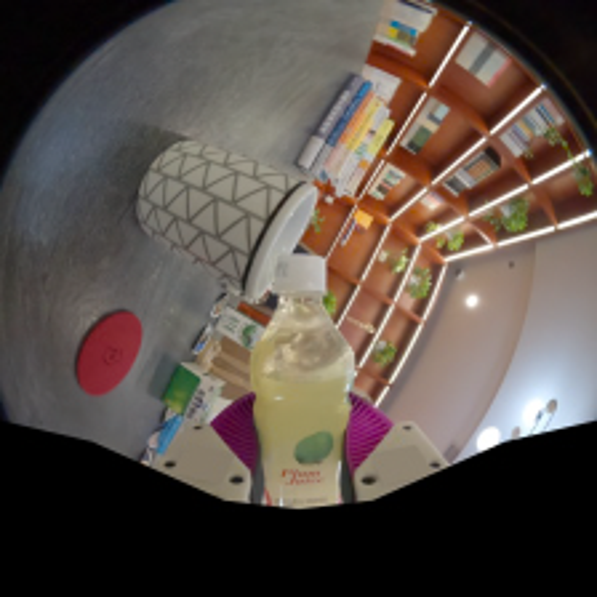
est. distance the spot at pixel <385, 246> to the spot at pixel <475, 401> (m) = 1.92
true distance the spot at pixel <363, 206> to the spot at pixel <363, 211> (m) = 0.07
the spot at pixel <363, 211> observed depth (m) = 2.42
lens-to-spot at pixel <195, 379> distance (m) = 0.33
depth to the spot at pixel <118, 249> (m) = 0.11
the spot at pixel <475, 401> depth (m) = 1.28
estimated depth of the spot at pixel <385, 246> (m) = 2.53
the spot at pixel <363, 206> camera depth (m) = 2.37
